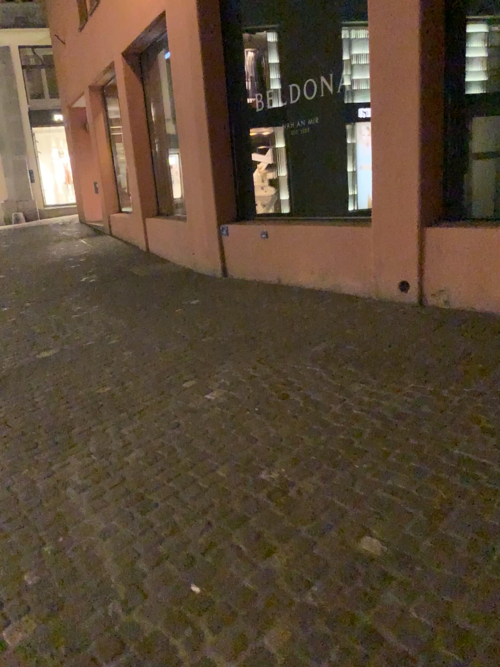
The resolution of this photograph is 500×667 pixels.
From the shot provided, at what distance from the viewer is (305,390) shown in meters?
3.21

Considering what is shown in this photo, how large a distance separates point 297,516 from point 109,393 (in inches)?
73.6

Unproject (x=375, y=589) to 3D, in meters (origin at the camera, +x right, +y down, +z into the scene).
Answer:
(0.39, 0.81, 1.71)

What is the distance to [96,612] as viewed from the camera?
1.80 m

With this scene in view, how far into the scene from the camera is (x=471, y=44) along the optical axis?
4184mm

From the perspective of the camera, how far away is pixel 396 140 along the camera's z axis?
458 centimetres

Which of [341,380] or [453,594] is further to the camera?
[341,380]

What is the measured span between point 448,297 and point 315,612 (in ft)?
11.0

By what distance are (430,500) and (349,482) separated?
33 cm

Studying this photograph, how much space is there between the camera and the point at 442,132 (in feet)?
14.7

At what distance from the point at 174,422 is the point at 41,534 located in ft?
3.19

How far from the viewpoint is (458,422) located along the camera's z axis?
2631 millimetres

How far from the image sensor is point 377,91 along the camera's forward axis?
457 cm

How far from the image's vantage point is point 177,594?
1.82m

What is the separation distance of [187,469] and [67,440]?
86cm

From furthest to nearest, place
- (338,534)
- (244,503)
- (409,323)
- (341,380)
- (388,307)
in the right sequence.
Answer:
(388,307) > (409,323) > (341,380) > (244,503) > (338,534)

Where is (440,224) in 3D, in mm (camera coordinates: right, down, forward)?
(1556, -830, 4523)

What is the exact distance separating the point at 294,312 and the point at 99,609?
3279mm

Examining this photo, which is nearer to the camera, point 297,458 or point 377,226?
point 297,458

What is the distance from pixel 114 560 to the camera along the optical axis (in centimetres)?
203

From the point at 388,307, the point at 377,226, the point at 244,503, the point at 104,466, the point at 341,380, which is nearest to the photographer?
the point at 244,503

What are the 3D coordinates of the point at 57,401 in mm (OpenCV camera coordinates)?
(-1244, 487, 3609)

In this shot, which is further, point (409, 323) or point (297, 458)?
point (409, 323)
